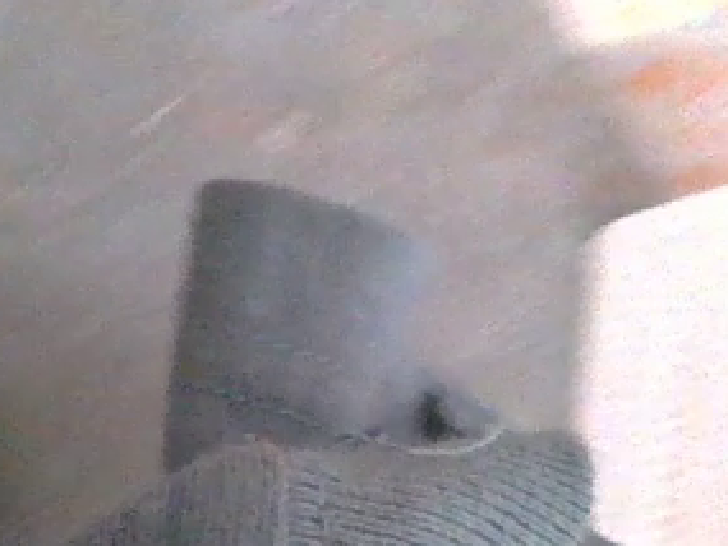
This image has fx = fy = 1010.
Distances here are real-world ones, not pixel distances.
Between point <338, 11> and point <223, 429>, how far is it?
A string stretched from point <223, 429> to point <338, 11> would measure 23.6 centimetres.
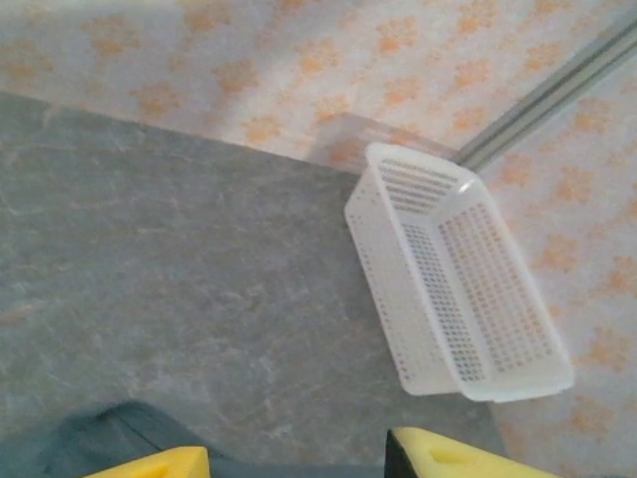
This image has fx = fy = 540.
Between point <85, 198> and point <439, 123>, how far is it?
A string stretched from point <439, 123> to point <85, 198> would measure 50.2 centimetres.
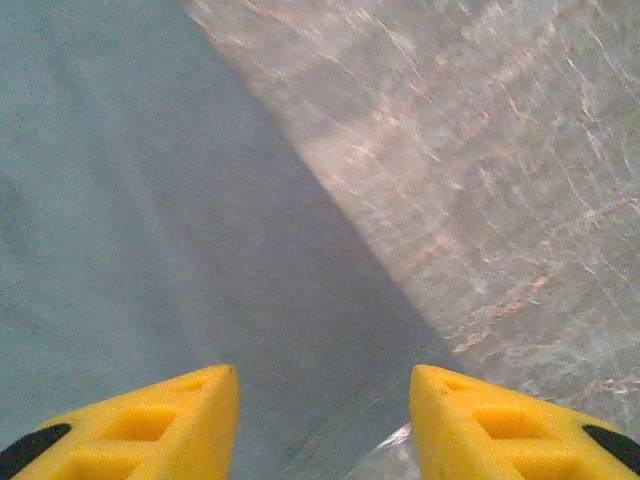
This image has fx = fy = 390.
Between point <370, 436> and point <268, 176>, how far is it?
A string stretched from point <268, 176> to point <370, 436> would measure 11.1 centimetres.
